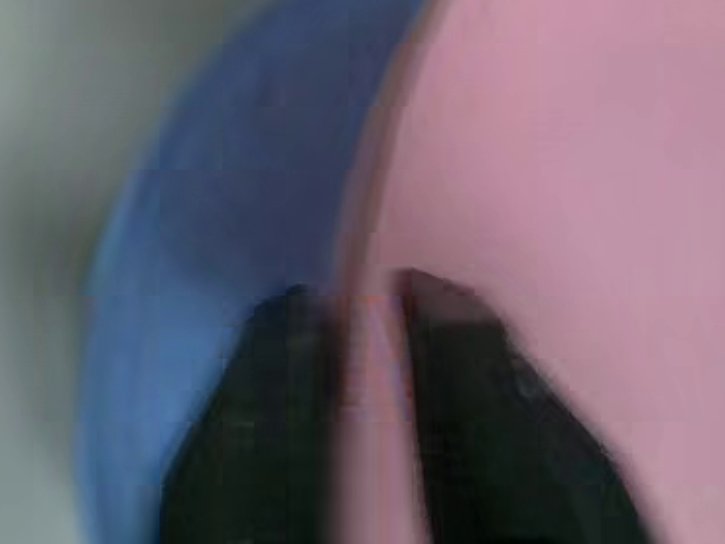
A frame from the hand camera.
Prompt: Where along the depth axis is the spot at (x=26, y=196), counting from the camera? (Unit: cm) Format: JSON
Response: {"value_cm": 14.3}

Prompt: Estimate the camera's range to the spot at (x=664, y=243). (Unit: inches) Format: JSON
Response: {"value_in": 6.1}

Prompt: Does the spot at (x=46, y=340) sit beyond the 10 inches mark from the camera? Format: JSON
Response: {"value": false}

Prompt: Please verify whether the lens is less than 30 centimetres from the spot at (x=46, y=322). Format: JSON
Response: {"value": true}

